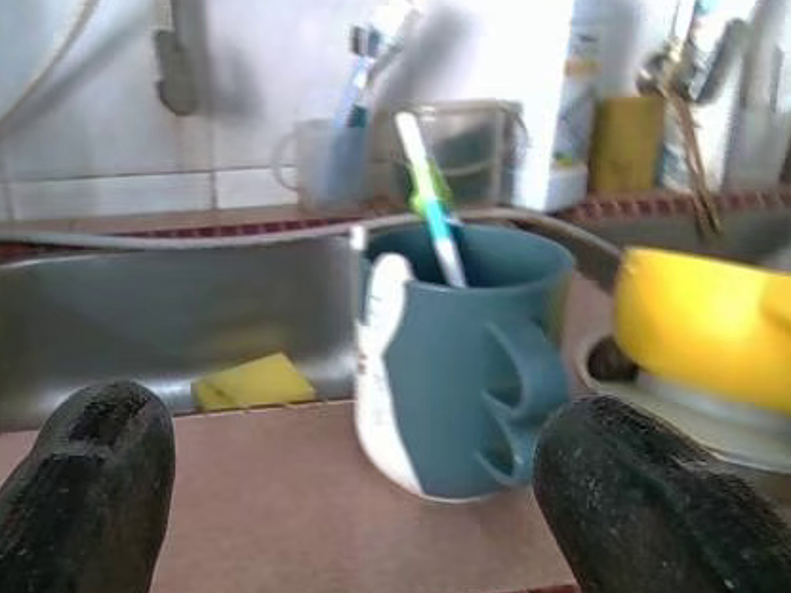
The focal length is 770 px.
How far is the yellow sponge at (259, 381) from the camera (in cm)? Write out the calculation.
Real span ≈ 10.2 cm
Edges: (192, 387), (306, 377)
Span in pixels = √((306 - 192)² + (387 - 377)²) = 114 px
Distance = focal length × real span / span in pixels = 770 × 10.2 / 114 = 68.9 cm
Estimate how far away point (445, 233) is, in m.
0.32
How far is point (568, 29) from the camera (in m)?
0.63
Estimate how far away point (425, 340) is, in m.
0.27
